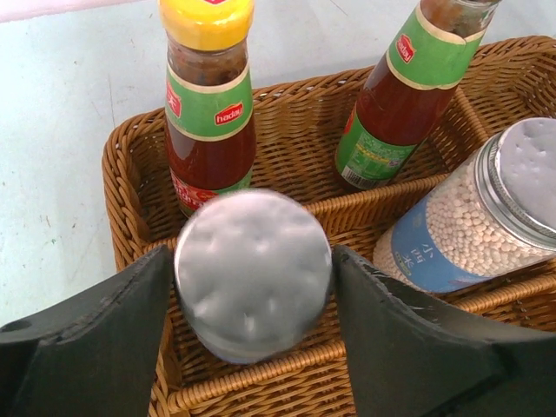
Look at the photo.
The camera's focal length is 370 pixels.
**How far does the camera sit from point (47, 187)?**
299 mm

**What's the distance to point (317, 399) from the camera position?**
251 mm

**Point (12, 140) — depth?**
311 mm

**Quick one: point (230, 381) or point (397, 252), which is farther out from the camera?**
point (397, 252)

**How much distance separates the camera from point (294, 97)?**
285 mm

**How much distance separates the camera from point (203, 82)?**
146 mm

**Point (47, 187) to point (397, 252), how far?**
279 mm

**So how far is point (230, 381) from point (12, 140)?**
281 mm

